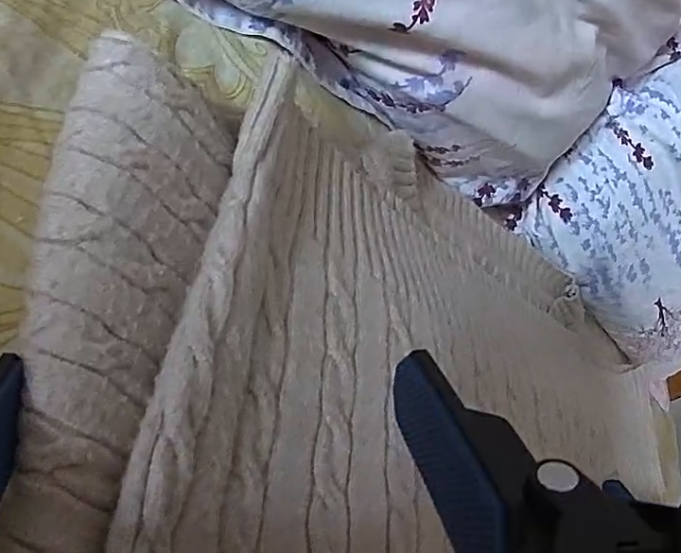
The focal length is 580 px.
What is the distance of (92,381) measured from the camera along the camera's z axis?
0.360ft

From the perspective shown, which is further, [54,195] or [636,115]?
[636,115]

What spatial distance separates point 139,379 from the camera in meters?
0.12

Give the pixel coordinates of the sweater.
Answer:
(297,449)

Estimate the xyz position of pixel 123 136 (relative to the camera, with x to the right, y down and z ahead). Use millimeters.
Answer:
(-53, -35, 133)

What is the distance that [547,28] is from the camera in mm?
243

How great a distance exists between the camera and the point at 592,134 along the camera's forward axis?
13.72 inches

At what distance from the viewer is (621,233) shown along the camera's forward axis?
35.8 centimetres

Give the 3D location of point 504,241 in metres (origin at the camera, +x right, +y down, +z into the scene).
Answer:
(0.100, -0.019, 0.341)

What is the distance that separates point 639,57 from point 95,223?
0.33 m

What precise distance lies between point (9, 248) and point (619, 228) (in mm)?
355

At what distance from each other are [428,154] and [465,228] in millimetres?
45

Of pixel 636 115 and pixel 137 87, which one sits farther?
pixel 636 115

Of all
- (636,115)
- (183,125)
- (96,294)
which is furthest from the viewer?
(636,115)

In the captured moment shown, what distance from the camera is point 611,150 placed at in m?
0.34

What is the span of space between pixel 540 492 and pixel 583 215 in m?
0.31

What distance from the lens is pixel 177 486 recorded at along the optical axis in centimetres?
11.3

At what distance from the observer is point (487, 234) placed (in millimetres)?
326
